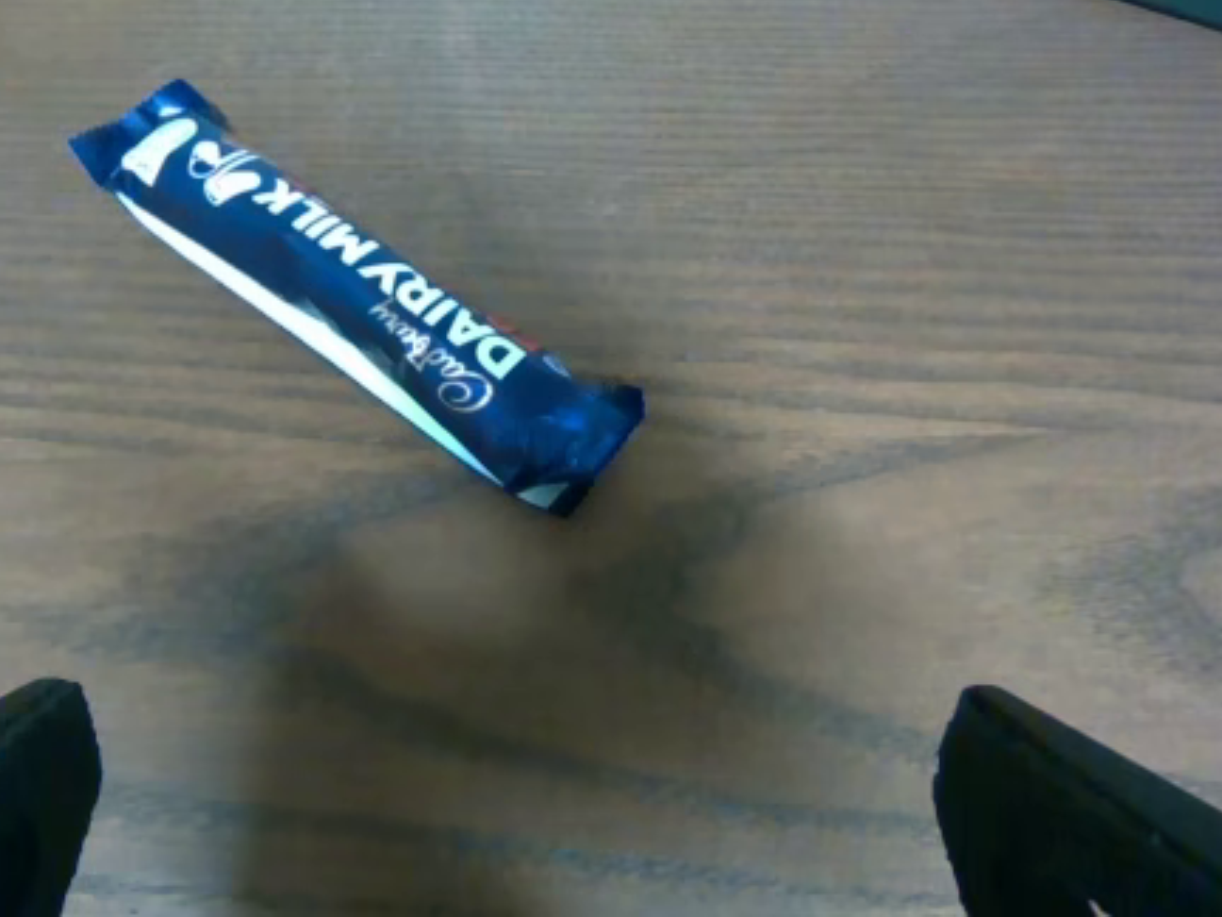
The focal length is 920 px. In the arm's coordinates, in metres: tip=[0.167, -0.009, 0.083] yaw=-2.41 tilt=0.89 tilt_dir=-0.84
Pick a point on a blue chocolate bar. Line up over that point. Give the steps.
Blue chocolate bar: at (538, 425)
Where the gripper would land: (502, 782)
Offset right in the image ≈ 0.007 m
Offset up in the image ≈ 0.068 m
Image right, in the arm's axes = (cos(yaw), sin(yaw)) = (cos(-2.41), sin(-2.41)) = (-0.744, -0.668)
Image up, in the arm's axes = (-sin(yaw), cos(yaw)) = (0.668, -0.744)
Move = offset right × image right + offset up × image up = 0.007 × (-0.744, -0.668) + 0.068 × (0.668, -0.744) = (0.040, -0.055) m
Target = tip + move = (0.167, -0.009) + (0.040, -0.055) = (0.207, -0.064) m
Length of the move = √(0.040² + (-0.055)²) = 0.068 m
Already lined up (within 0.02 m)? 0.068 ≥ 0.02, so no
